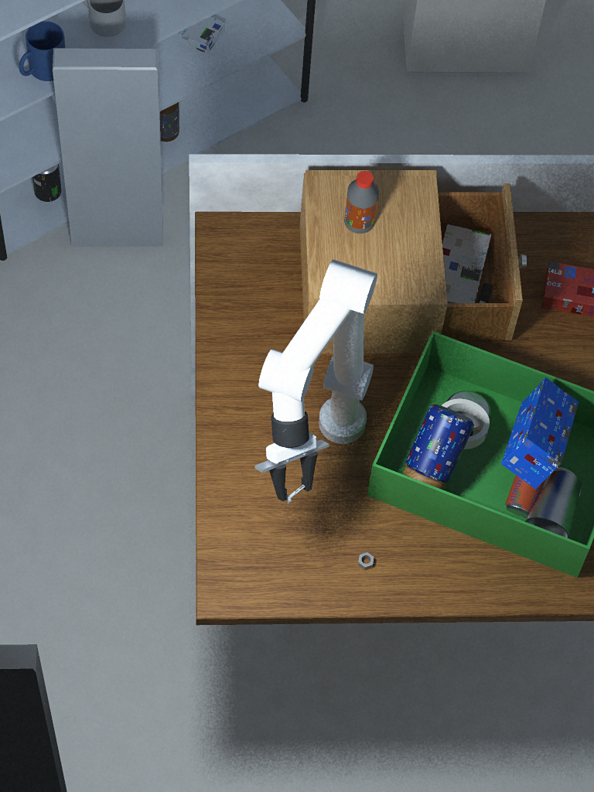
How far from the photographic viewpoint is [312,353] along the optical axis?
9.665ft

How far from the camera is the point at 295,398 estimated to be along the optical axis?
2.990m

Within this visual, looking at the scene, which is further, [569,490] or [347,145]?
[347,145]

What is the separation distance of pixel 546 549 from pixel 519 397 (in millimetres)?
332

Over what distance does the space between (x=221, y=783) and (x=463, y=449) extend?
0.948 metres

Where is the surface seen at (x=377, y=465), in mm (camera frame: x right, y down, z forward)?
(140, 122, 3278)

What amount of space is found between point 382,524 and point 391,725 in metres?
0.760

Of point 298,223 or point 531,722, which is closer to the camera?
point 298,223

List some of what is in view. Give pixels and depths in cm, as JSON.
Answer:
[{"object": "cup", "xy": [557, 503], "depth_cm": 328.2}, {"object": "jar", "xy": [438, 446], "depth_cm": 328.1}]

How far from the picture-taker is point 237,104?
4.732 metres

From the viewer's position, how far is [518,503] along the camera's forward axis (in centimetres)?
332.2

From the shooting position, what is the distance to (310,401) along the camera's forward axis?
347.3 cm

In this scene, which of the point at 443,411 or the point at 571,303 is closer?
the point at 443,411

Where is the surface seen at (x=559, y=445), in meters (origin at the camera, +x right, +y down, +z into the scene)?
(0.450, 0.084, 3.223)

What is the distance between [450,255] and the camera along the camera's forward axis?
11.753ft

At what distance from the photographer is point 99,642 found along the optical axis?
4019 mm

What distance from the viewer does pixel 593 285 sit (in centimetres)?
358.0

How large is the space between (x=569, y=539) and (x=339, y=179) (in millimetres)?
812
